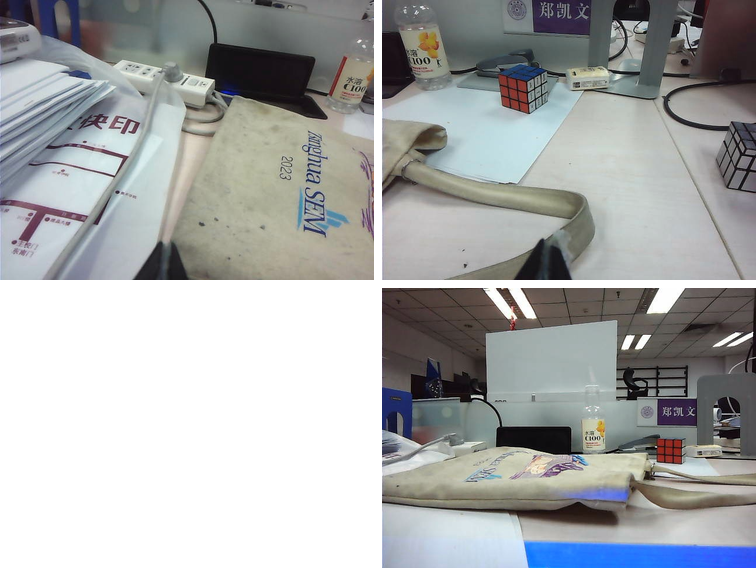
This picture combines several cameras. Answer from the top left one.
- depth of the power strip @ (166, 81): 46.3 centimeters
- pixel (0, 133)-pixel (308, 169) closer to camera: pixel (0, 133)
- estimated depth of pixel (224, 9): 56.0 centimeters
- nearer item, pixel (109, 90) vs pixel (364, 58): pixel (109, 90)
